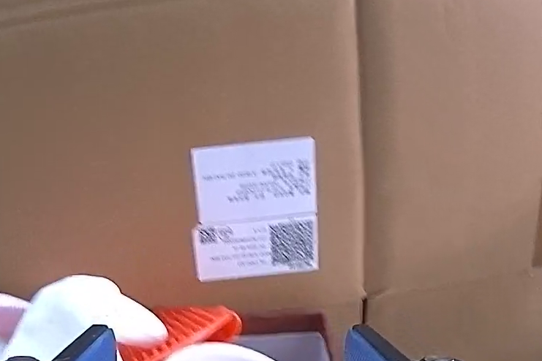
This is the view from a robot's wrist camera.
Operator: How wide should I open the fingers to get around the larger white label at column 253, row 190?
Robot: 7.8 cm
